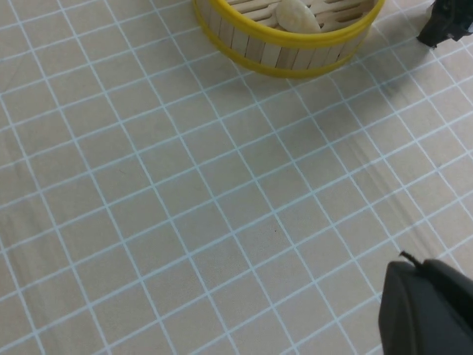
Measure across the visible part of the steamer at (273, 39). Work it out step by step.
Real size: about 17.8 cm
Edge pixels: (209, 39), (363, 39)
Size in pixels = 363 - 209 = 154 px
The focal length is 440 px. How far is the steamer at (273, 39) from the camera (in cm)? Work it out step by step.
Distance from the camera = focal length * real size / size in pixels = 440 * 17.8 / 154 = 50.9 cm
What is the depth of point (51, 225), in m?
0.415
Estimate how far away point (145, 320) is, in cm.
39.7
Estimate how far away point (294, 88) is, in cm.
52.1
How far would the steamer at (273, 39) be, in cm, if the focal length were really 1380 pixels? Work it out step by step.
Distance from the camera = focal length * real size / size in pixels = 1380 * 17.8 / 154 = 159.5 cm
